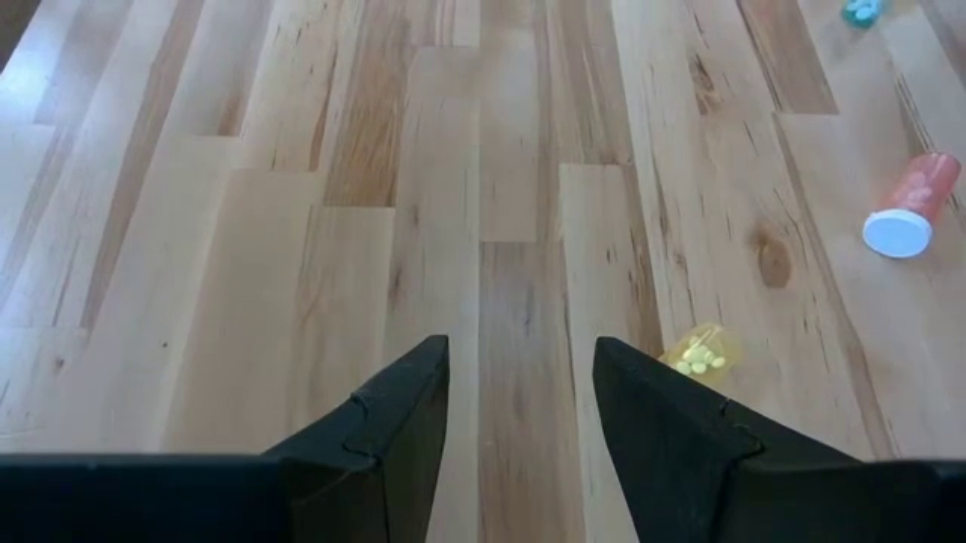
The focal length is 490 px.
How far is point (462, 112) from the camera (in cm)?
28.2
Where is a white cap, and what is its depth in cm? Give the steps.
Location: (897, 233)
Opposite edges: (898, 208), (898, 257)
Apparent size = 257 - 208 = 49 px
Real size ~ 2.6 cm
Depth = focal length * real size / apparent size = 490 * 2.6 / 49 = 26.0 cm
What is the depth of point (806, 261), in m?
0.253
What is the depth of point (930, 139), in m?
0.289
